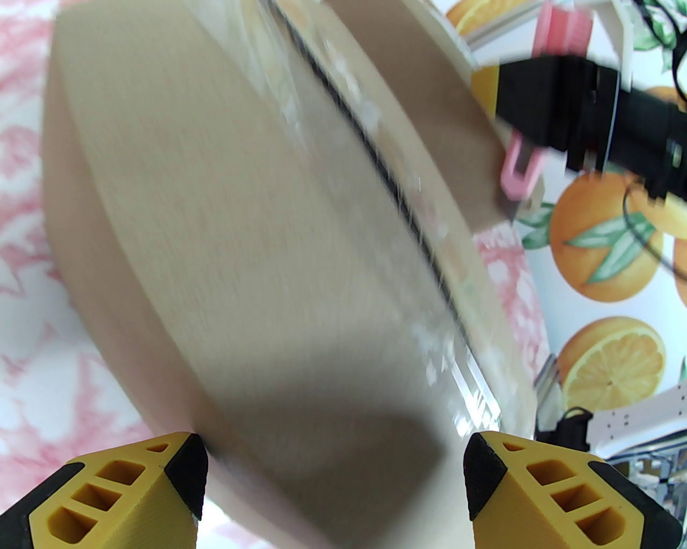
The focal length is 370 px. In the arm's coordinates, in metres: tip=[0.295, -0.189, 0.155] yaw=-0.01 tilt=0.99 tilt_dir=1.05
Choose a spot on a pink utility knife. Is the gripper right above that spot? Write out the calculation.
Pink utility knife: pixel (564, 31)
Spot straight below the gripper: (314, 443)
Gap right in the picture ≈ 0.094 m
Gap up in the picture ≈ 0.187 m
Picture right, in the arm's axes = (cos(yaw), sin(yaw)) = (cos(-0.01), sin(-0.01)) = (1.000, -0.010)
Picture up, in the arm's axes = (-sin(yaw), cos(yaw)) = (0.010, 1.000)
Move = gap right * picture right + gap up * picture up = 0.094 * (1.000, -0.010) + 0.187 * (0.010, 1.000) = (0.096, 0.186) m
New position = tip + move = (0.295, -0.189) + (0.096, 0.186) = (0.391, -0.003) m
Length of the move = sqrt(0.096^2 + 0.186^2) = 0.209 m
Lined up (within 0.02 m)? 0.209 >= 0.02, so no
